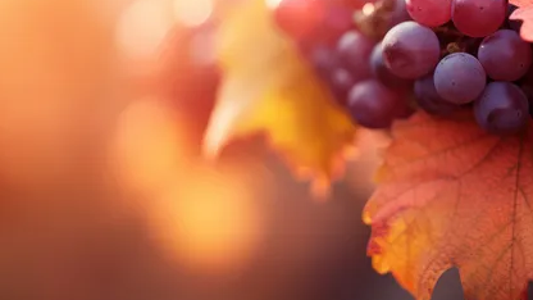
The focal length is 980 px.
The distance separating the purple grape at (501,108) and the grape bunch at (413,25) is roughly 0.037 m.
The physical width of the yellow leaf at (276,99) comes out to 0.052 m.
Edge to edge, the purple grape at (501,108) spans 0.016 m.
